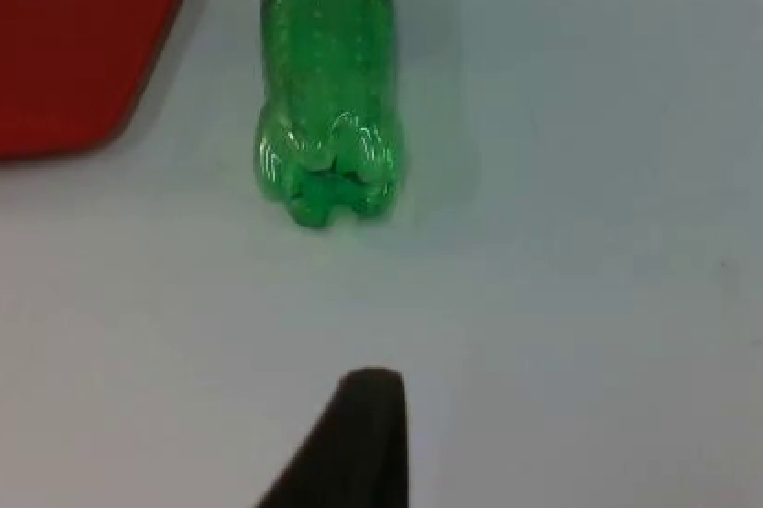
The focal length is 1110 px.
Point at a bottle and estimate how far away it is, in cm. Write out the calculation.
Pixel: (329, 149)
Endpoints: (263, 24), (393, 24)
Span in pixels = 393 - 263 = 130 px
Physical span ~ 5.7 cm
Depth = focal length * physical span / span in pixels = 1110 * 5.7 / 130 = 48.7 cm
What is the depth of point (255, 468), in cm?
40.8
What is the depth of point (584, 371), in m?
0.427
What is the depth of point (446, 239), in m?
0.469
